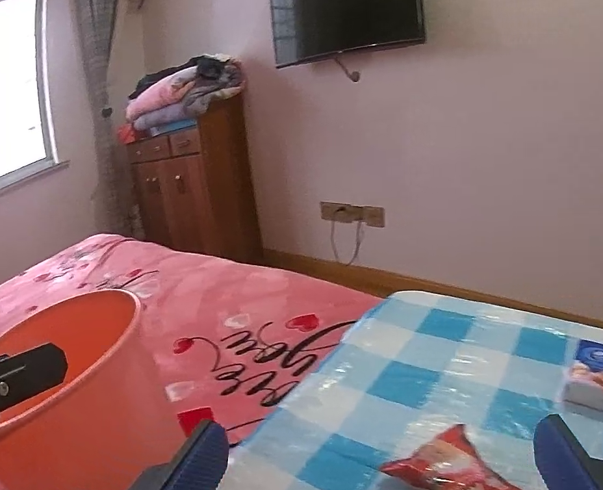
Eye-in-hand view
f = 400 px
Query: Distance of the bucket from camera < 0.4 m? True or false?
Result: True.
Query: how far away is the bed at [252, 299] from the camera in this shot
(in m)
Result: Roughly 0.78 m.
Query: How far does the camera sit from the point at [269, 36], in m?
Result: Roughly 1.76 m.
